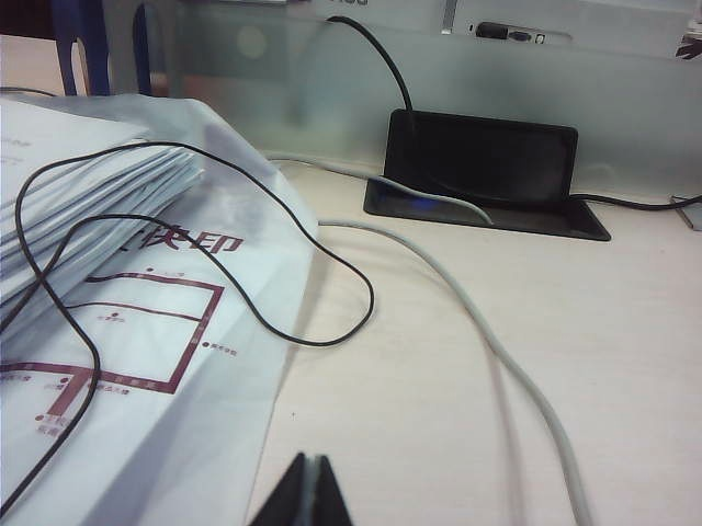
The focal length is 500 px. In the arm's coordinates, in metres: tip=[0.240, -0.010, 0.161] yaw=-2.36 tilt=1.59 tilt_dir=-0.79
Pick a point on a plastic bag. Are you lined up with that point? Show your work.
Plastic bag: pixel (143, 362)
Spot straight below the gripper: below the picture
Error right in the picture ≈ -0.112 m
Error up in the picture ≈ 0.160 m
Picture right, in the arm's axes = (cos(yaw), sin(yaw)) = (cos(-2.36), sin(-2.36)) = (-0.710, -0.704)
Picture up, in the arm's axes = (-sin(yaw), cos(yaw)) = (0.704, -0.710)
Move = error right · picture right + error up · picture up = -0.112 · (-0.710, -0.704) + 0.160 · (0.704, -0.710) = (0.192, -0.035) m
Goal = tip + move = (0.240, -0.010) + (0.192, -0.035) = (0.432, -0.045) m
Distance to move = √(0.192² + (-0.035)²) = 0.195 m
Lined up (within 0.02 m)? 0.195 ≥ 0.02, so no
